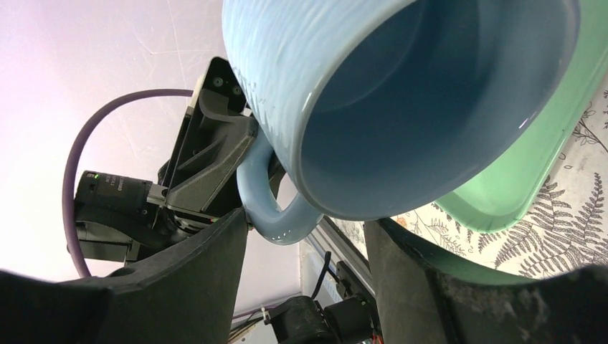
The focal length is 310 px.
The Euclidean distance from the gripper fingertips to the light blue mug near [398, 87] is 7 centimetres.
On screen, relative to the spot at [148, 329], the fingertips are higher.
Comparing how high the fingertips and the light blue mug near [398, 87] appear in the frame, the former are lower.
